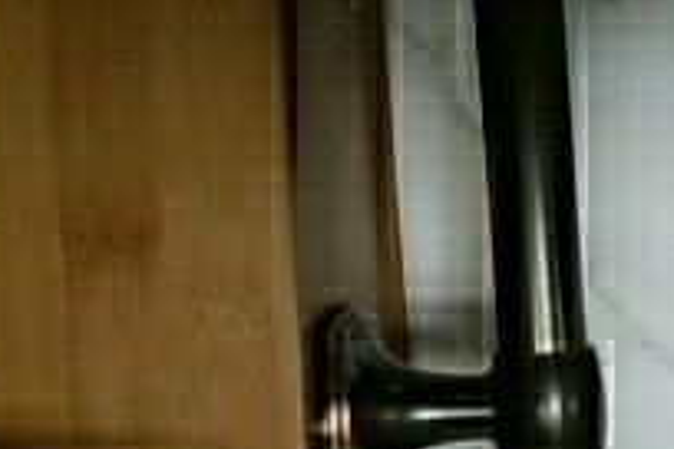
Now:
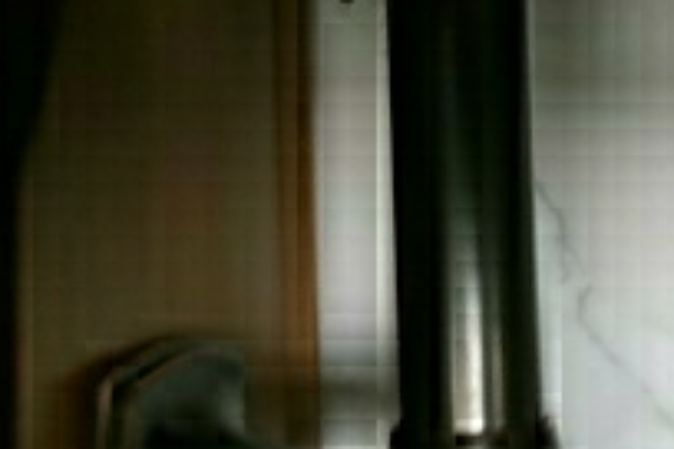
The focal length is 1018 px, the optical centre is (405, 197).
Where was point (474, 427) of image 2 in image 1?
[546, 348]
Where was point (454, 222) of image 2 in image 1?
[532, 226]
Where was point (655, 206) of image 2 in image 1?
[640, 200]
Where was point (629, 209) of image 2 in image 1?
[622, 202]
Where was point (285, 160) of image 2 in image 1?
[382, 175]
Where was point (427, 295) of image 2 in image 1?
[517, 271]
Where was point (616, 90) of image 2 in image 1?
[611, 119]
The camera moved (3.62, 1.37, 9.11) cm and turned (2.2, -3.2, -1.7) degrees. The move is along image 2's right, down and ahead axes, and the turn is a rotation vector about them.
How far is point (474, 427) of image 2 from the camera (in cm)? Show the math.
In image 1: (546, 348)
Lens distortion: small
With the camera's turn undone = (546, 348) rotated by (-2.2, 3.2, 1.7) degrees = (600, 395)
Disparity in x = 600 − 474 = 126 px
Pixels from centre = 600 − 405 = 195 px
Depth = (focal length × move right − pixels from centre × move ahead) ÷ disparity = (1018 × 3.62 − 195 × 9.11) ÷ 126 = (3685.16 − 1776.45) ÷ 126 = 1908.71 ÷ 126 = 15.1 cm
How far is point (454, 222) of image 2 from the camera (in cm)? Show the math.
In image 1: (532, 226)
Lens distortion: small
With the camera's turn undone = (532, 226) rotated by (-2.2, 3.2, 1.7) degrees = (589, 270)
Disparity in x = 589 − 454 = 135 px
Pixels from centre = 589 − 405 = 184 px
Depth = (focal length × move right − pixels from centre × move ahead) ÷ disparity = (1018 × 3.62 − 184 × 9.11) ÷ 135 = (3685.16 − 1676.24) ÷ 135 = 2008.92 ÷ 135 = 14.9 cm
